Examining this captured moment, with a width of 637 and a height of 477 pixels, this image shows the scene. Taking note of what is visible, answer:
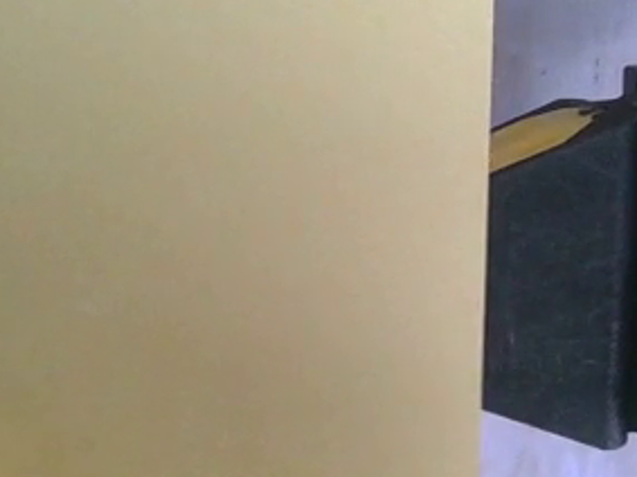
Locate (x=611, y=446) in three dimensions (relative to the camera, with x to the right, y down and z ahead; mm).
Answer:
(54, 38, 158)

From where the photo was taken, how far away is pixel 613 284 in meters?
0.15

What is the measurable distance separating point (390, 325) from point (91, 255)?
3.4cm

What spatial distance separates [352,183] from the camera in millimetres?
99

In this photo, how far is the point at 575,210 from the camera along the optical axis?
0.485ft

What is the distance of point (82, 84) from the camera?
0.09 meters

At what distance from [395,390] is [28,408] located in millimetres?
41

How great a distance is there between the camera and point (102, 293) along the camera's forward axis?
9.5 centimetres

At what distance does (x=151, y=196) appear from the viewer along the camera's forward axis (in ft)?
0.31

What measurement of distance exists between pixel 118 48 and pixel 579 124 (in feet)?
0.31

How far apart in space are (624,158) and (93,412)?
0.10 metres

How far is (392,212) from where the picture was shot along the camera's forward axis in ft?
0.33

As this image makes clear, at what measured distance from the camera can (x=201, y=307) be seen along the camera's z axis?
9.7 cm

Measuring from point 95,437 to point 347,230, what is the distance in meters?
0.04

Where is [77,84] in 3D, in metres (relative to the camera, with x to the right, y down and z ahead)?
(-0.024, -0.015, 0.091)

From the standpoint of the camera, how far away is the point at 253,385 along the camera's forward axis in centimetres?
10.0

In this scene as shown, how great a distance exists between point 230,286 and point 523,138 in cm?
8.8

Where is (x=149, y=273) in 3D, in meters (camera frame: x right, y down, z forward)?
(-0.018, 0.004, 0.096)
